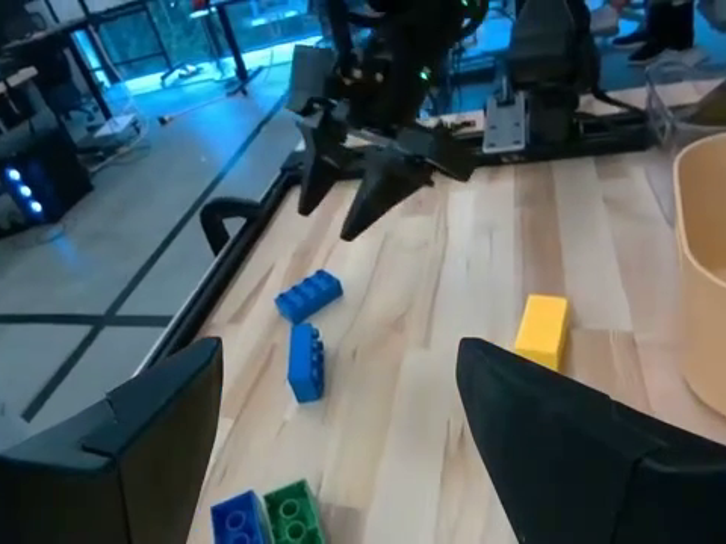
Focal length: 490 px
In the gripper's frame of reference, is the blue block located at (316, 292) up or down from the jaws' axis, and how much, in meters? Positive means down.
0.132
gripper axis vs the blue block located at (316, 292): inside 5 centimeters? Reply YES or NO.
NO
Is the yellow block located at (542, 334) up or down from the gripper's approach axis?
down
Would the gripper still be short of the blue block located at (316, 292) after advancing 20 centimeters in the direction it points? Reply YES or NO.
YES
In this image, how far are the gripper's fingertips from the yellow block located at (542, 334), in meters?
0.311
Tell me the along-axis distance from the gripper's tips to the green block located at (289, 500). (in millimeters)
160
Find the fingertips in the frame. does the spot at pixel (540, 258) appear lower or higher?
higher
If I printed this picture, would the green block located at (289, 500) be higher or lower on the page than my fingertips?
lower
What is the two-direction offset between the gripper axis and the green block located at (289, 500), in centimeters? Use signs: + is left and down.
1.7, 19.8
